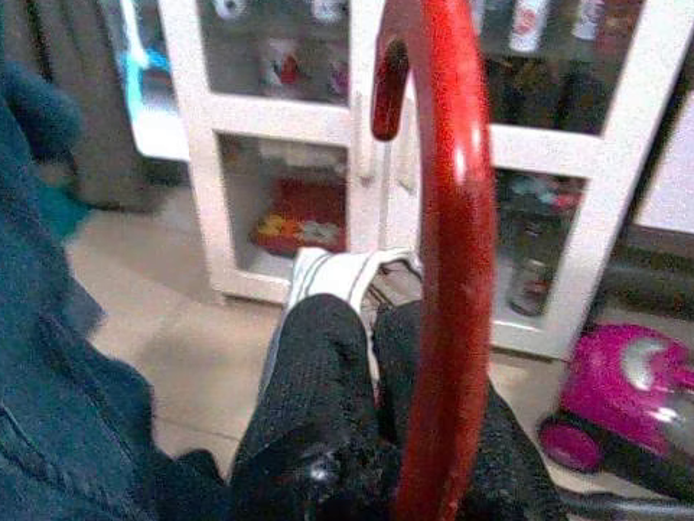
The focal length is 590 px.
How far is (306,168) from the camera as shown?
3.310ft

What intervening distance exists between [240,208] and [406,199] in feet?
1.105

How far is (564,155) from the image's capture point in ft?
2.745

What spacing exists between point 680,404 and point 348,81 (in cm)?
66.5

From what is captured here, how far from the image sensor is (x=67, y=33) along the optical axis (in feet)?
3.879

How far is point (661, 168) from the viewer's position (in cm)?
81.6

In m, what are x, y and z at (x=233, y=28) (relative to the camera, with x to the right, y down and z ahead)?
(-0.174, -0.353, 0.898)

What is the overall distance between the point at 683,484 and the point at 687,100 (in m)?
0.532

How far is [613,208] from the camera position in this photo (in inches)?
34.03

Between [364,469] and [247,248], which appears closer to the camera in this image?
[364,469]

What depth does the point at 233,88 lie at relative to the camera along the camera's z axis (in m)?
0.951

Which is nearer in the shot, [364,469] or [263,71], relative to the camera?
[364,469]

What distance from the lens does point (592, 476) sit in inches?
35.61

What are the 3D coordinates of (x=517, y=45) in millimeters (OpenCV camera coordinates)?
(226, -285, 795)

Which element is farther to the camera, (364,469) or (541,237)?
(541,237)

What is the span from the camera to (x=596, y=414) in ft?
2.798

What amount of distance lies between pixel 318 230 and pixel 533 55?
1.704 feet

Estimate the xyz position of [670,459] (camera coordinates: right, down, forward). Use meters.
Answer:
(0.452, 0.279, 0.818)

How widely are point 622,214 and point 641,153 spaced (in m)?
0.113

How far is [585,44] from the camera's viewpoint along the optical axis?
0.779 m

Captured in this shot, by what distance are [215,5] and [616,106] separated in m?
0.584
